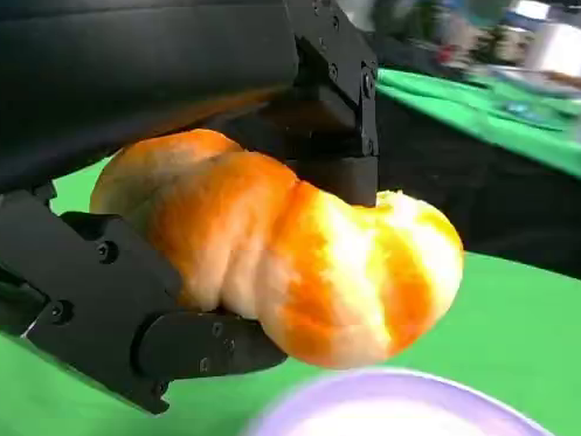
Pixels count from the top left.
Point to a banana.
not in view
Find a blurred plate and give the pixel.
(417, 435)
